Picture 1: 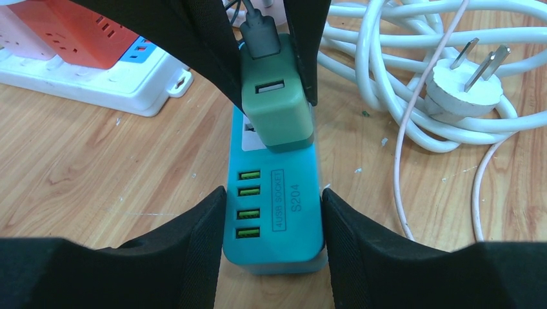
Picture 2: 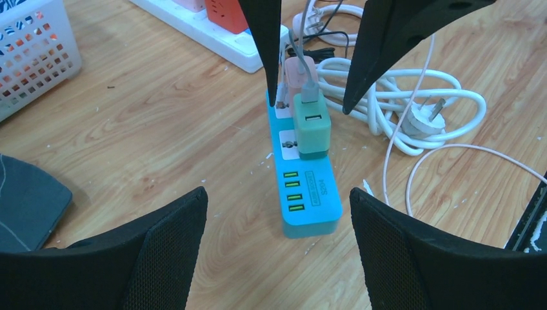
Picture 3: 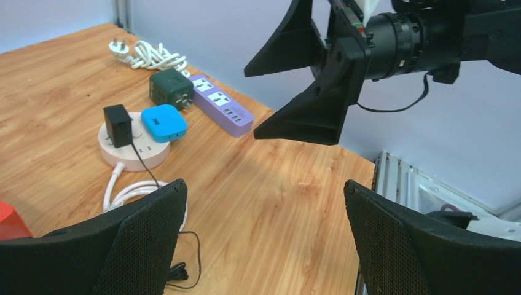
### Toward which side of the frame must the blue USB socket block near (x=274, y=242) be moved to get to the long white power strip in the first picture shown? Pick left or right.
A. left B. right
A. left

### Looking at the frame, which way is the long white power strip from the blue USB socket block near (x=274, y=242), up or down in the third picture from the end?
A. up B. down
A. up

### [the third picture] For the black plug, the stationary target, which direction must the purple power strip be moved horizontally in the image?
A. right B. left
B. left

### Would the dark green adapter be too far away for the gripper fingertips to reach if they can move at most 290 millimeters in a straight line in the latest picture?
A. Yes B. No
A. Yes

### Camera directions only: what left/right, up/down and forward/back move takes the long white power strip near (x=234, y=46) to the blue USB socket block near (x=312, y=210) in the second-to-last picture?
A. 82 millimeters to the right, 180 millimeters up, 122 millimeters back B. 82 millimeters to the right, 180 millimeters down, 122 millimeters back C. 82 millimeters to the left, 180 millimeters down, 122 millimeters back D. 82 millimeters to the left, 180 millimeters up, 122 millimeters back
B. 82 millimeters to the right, 180 millimeters down, 122 millimeters back

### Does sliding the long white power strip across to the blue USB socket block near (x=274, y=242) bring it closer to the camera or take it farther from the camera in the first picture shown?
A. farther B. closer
B. closer

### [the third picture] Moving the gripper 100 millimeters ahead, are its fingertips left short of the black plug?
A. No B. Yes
B. Yes

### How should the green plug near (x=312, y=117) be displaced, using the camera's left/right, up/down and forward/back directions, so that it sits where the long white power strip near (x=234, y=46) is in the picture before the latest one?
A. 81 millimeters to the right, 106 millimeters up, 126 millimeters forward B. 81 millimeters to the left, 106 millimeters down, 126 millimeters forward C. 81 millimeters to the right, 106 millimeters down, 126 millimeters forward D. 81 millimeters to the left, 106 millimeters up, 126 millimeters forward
D. 81 millimeters to the left, 106 millimeters up, 126 millimeters forward

